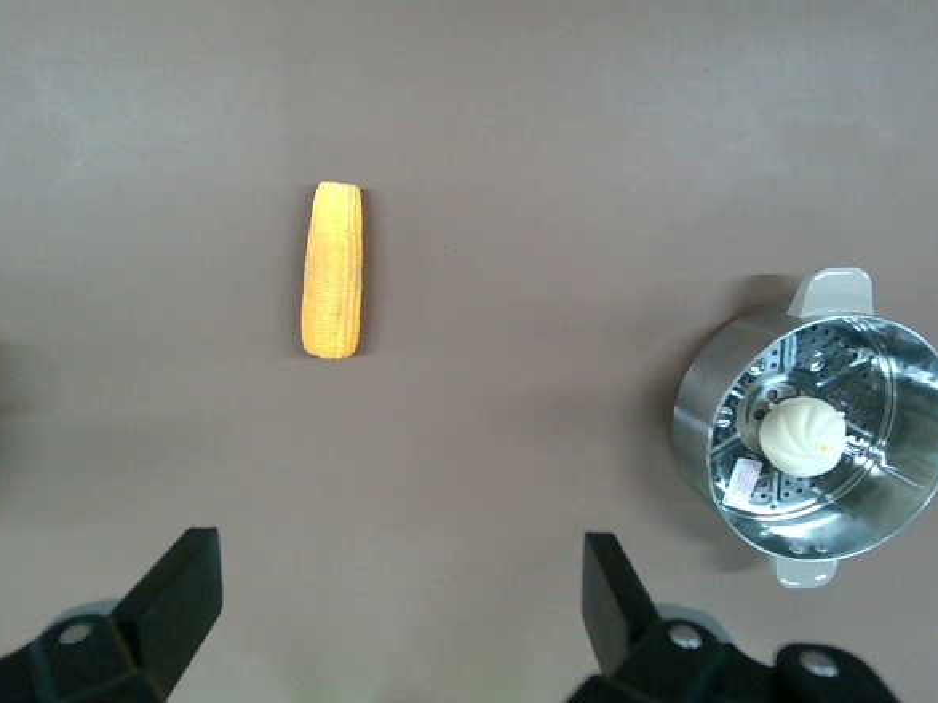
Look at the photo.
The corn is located 38.4 centimetres from the end effector's fingertips.
